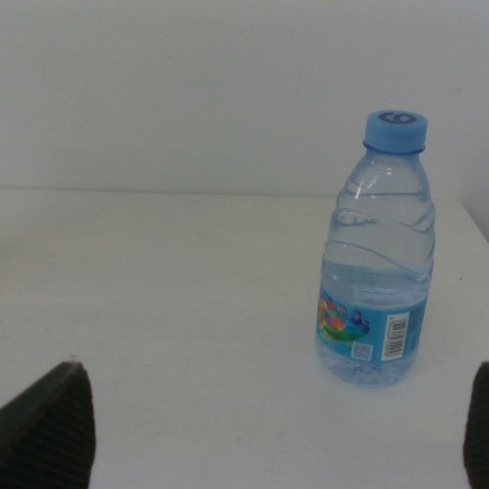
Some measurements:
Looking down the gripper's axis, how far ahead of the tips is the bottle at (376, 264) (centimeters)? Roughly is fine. around 22 cm
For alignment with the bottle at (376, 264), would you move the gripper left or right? right
